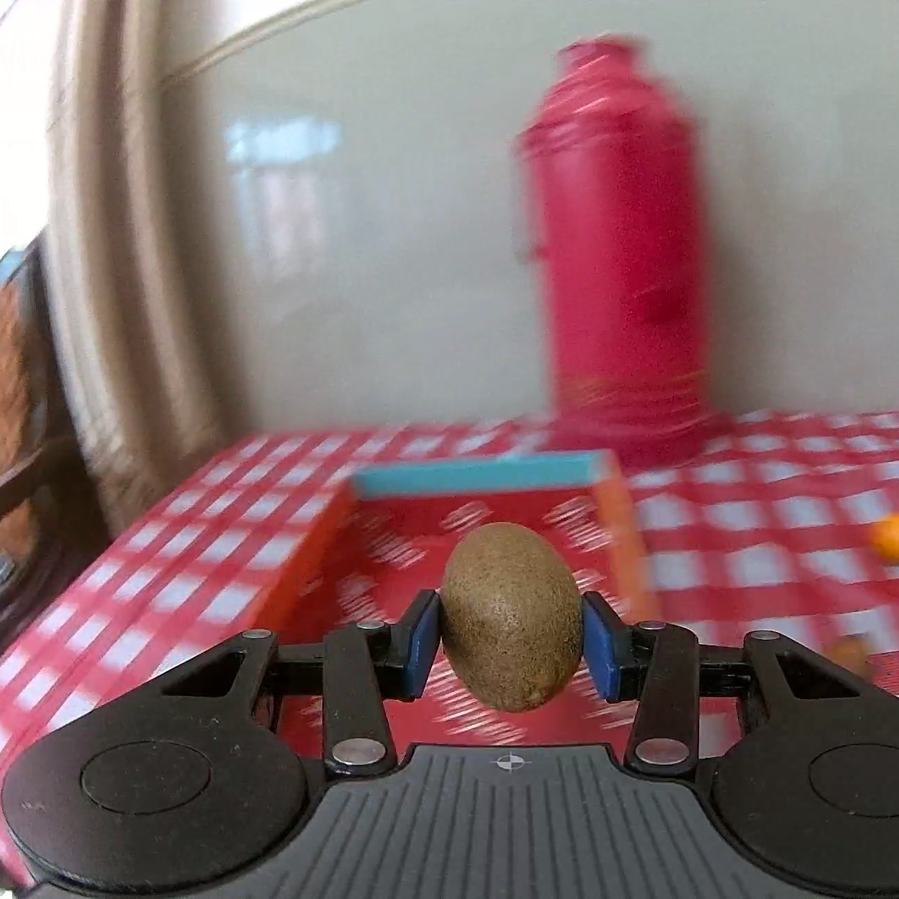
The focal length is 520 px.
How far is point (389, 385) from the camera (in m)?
0.591
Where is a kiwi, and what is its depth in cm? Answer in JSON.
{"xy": [509, 591], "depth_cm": 13.2}
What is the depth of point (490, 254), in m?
0.504
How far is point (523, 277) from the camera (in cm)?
51.0
